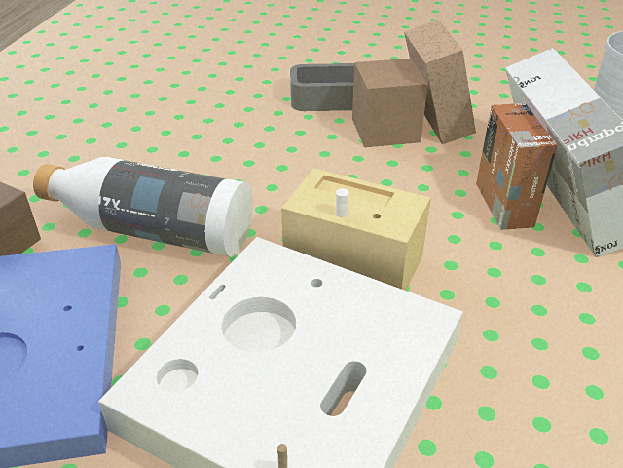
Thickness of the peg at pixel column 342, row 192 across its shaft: 0.9 centimeters
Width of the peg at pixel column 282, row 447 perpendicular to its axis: 0.5 centimeters
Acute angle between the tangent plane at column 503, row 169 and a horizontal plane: 90 degrees
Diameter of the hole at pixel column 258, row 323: 4.9 centimeters
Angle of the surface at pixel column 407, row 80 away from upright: 89 degrees
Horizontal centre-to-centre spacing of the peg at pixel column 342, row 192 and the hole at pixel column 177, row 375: 16.1 centimeters
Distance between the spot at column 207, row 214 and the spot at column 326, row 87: 26.5 centimeters
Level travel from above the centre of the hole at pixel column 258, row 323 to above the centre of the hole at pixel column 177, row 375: 6.3 centimeters
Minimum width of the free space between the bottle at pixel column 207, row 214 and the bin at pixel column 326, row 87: 20.2 centimeters
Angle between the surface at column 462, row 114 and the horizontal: 90 degrees
